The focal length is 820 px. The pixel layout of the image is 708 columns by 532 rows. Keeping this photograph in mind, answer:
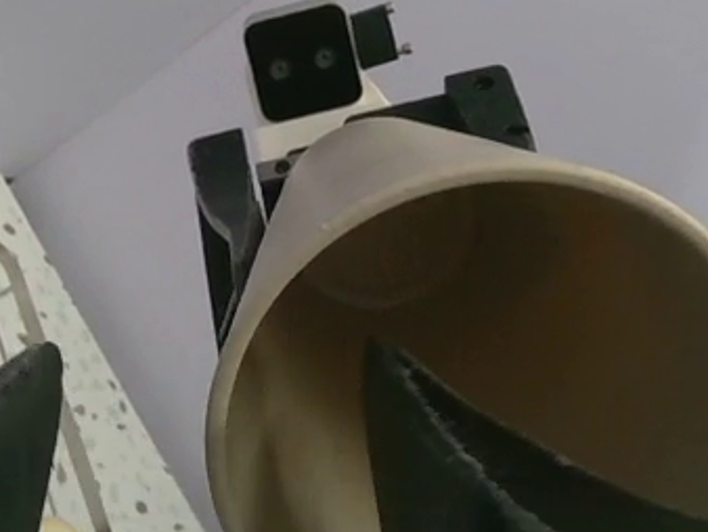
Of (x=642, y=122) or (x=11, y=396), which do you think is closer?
(x=11, y=396)

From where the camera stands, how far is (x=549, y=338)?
7.17 inches

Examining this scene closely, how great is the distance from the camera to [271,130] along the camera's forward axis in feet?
1.052

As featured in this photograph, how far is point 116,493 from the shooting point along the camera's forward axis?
785mm

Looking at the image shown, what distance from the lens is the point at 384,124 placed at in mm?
208

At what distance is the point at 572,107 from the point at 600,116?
2.7cm

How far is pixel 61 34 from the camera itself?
713 millimetres

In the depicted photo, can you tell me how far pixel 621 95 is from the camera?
0.814 metres

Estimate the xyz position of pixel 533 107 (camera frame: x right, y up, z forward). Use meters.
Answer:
(0.176, 0.158, 0.829)

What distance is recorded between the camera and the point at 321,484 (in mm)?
164

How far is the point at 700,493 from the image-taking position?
13.3cm

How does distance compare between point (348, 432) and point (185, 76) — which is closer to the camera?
point (348, 432)

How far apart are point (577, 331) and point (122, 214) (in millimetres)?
825

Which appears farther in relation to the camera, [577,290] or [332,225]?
[577,290]

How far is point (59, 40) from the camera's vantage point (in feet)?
2.368

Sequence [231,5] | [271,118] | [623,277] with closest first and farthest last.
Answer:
1. [623,277]
2. [271,118]
3. [231,5]

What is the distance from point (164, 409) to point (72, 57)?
0.407 meters

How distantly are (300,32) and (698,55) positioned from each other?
60.3 centimetres

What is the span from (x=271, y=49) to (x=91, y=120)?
2.221 ft

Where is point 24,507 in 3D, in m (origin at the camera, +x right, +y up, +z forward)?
(-0.048, -0.035, 0.115)

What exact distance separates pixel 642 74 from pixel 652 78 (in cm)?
1.0

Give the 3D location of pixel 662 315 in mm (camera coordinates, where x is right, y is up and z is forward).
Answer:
(51, -8, 144)

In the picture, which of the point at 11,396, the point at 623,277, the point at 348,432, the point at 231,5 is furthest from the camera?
the point at 231,5
